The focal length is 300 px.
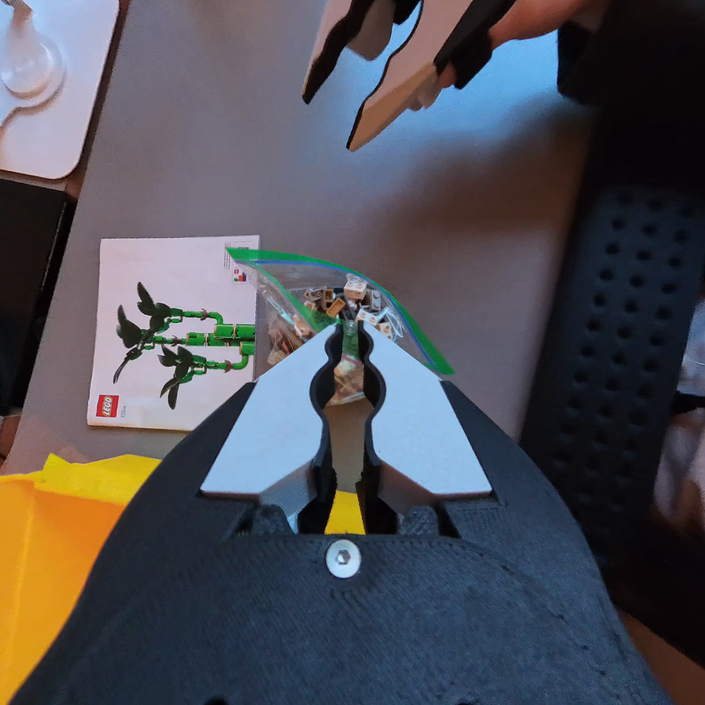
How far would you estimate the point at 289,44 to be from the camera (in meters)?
0.303

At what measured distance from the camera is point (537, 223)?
0.882ft

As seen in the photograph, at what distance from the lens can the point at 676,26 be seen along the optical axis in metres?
0.185

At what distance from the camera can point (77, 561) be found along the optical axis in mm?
264

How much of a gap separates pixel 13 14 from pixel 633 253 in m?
0.685

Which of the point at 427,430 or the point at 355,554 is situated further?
the point at 427,430

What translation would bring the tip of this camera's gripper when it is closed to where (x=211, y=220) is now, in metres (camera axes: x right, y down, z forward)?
(-0.144, -0.122, 0.152)

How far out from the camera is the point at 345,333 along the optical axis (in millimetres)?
178

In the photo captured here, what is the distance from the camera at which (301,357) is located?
108 mm

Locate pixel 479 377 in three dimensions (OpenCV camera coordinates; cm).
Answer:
(11.5, 2.2, 26.9)

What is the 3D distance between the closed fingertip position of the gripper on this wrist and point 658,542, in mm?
311

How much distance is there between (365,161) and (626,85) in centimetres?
20.3

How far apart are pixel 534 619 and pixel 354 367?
0.157 m

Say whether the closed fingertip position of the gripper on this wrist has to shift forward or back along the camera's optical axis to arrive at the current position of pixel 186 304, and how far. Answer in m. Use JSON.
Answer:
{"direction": "forward", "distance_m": 0.150}

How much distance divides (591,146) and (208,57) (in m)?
0.391

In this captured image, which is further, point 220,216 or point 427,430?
point 220,216

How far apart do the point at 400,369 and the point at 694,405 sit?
288 millimetres

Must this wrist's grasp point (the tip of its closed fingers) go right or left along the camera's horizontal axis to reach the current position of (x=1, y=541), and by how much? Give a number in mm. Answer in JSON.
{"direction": "left", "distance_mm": 251}

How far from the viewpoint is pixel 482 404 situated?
0.267m

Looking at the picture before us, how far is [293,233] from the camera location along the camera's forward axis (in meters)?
0.294

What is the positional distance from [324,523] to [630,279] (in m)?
0.293

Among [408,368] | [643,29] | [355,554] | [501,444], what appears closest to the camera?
[355,554]

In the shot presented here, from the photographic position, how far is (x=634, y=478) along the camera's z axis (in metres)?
0.232

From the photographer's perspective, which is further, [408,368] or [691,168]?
[691,168]

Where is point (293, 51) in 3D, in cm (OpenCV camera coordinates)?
(-6.0, -30.8, 30.3)

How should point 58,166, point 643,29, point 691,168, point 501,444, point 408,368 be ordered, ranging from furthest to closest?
point 58,166, point 691,168, point 643,29, point 408,368, point 501,444

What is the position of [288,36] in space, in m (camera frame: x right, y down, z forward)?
(-0.066, -0.324, 0.304)
